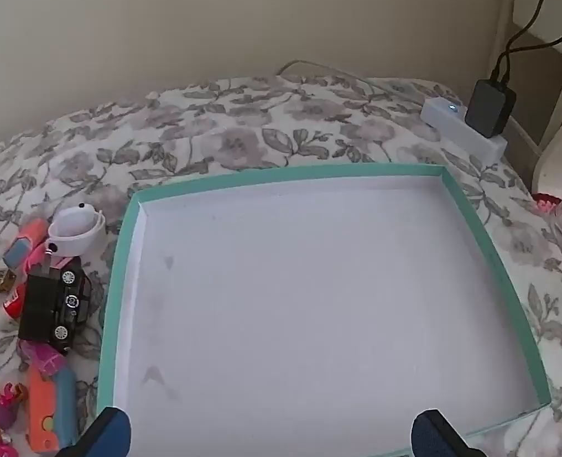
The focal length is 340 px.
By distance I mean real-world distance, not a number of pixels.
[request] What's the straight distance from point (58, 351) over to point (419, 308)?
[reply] 27.3 cm
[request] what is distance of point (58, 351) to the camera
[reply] 20.0 cm
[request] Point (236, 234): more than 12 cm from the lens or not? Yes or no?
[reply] yes
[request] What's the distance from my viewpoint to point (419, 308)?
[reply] 23.3 cm
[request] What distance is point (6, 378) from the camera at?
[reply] 20.0 cm
